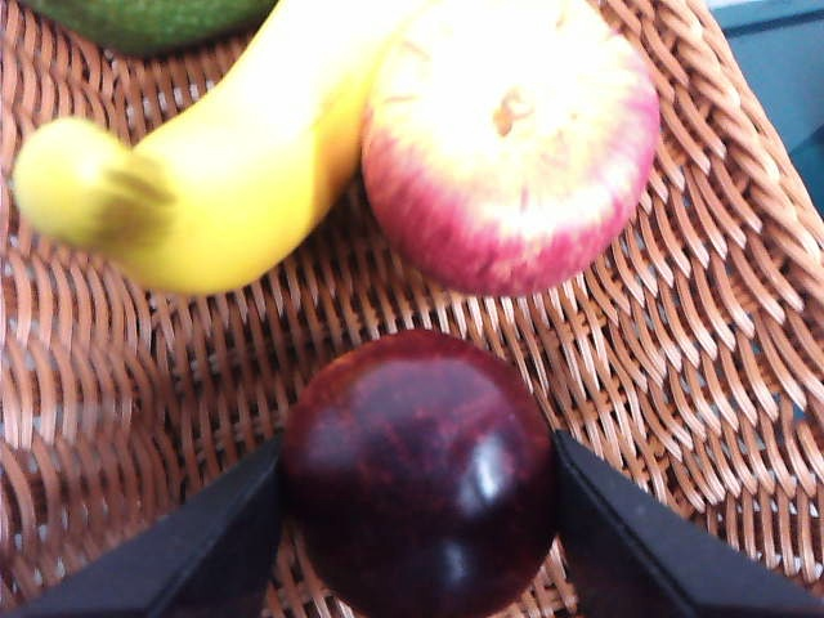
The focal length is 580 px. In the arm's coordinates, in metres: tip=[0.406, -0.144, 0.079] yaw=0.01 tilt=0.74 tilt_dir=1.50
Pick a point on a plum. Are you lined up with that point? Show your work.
Plum: at (420, 474)
Spot straight below the gripper: (426, 450)
Error right in the picture ~ -0.003 m
Error up in the picture ~ -0.007 m
Picture right, in the arm's axes = (cos(yaw), sin(yaw)) = (cos(0.01), sin(0.01)) = (1.000, 0.010)
Picture up, in the arm's axes = (-sin(yaw), cos(yaw)) = (-0.010, 1.000)
Move = error right * picture right + error up * picture up = -0.003 * (1.000, 0.010) + (-0.007) * (-0.010, 1.000) = (-0.003, -0.007) m
Target = tip + move = (0.406, -0.144) + (-0.003, -0.007) = (0.403, -0.151) m
Distance to move = sqrt((-0.003)**2 + (-0.007)**2) = 0.008 m
Lined up (within 0.02 m)? 0.008 < 0.02, so yes
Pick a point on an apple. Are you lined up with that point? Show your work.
Apple: at (510, 135)
Spot straight below the gripper: (426, 450)
Error right in the picture ~ 0.017 m
Error up in the picture ~ 0.062 m
Picture right, in the arm's axes = (cos(yaw), sin(yaw)) = (cos(0.01), sin(0.01)) = (1.000, 0.010)
Picture up, in the arm's axes = (-sin(yaw), cos(yaw)) = (-0.010, 1.000)
Move = error right * picture right + error up * picture up = 0.017 * (1.000, 0.010) + 0.062 * (-0.010, 1.000) = (0.016, 0.062) m
Target = tip + move = (0.406, -0.144) + (0.016, 0.062) = (0.422, -0.082) m
Distance to move = sqrt(0.016**2 + 0.062**2) = 0.064 m
Lined up (within 0.02 m)? 0.064 >= 0.02, so no
